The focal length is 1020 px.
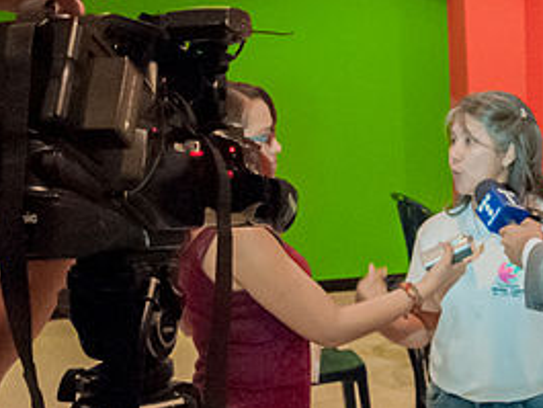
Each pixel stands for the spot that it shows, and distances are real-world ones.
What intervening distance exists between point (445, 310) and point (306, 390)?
0.39m

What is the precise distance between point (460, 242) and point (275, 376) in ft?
1.43

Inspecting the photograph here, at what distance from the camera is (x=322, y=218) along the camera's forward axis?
7658mm

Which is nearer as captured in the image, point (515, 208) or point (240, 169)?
point (240, 169)

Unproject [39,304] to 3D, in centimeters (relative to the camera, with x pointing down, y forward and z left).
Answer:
(10, 97, 22)

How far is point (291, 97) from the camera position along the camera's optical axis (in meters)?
7.59

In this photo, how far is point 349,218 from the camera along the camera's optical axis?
7.69 meters

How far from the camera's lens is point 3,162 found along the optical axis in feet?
2.72

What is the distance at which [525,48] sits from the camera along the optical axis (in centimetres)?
742

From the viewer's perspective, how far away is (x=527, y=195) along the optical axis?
7.09 ft

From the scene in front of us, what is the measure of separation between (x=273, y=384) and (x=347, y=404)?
237cm

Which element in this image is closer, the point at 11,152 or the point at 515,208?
the point at 11,152

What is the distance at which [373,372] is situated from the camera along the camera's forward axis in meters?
5.46

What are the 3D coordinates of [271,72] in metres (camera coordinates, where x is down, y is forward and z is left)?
(-0.95, 7.57, 0.00)

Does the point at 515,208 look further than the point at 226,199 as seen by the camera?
Yes

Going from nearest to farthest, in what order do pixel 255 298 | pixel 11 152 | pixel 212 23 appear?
pixel 11 152, pixel 212 23, pixel 255 298

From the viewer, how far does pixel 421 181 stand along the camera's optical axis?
25.5 ft

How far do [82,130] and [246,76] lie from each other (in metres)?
6.67

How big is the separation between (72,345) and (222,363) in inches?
219

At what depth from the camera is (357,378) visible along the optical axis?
3730mm

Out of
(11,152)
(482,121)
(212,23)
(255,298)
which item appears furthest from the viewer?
(482,121)

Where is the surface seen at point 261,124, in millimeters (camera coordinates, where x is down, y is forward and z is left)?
(-157, 2044, 20)

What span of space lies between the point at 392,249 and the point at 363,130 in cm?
93
